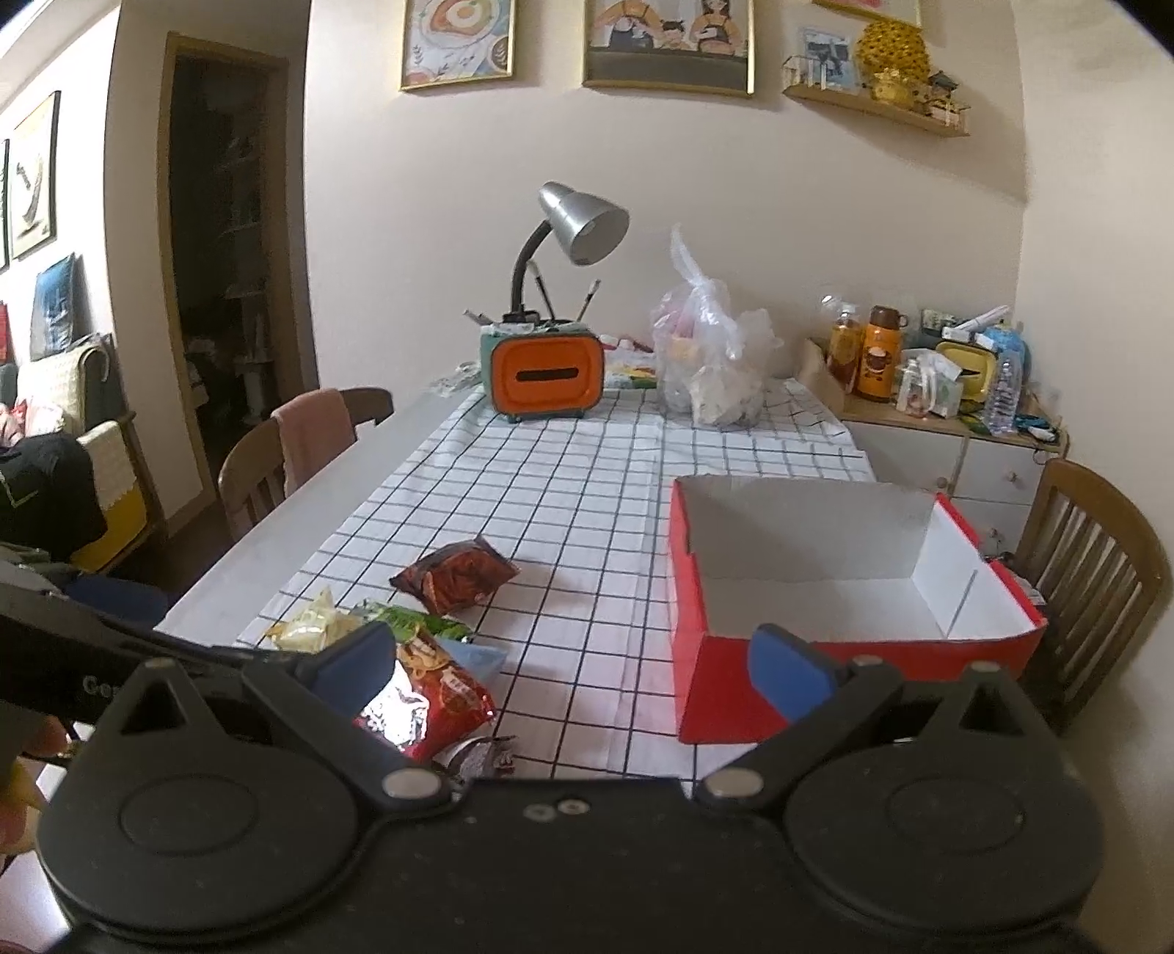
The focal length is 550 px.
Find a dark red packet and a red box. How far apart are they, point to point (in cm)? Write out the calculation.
Dark red packet: pixel (462, 574), depth ≈ 46.7 cm
Red box: pixel (882, 571), depth ≈ 50.7 cm
Offset in the image plane ≈ 42.0 cm
Depth offset = 50.7 - 46.7 = 4.0 cm
Straight-line distance = √(offset in the image plane² + depth offset²) = √(42.0² + 4.0²) = 42.2 cm
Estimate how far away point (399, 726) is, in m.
0.32
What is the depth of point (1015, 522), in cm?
91.8
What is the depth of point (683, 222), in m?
1.09
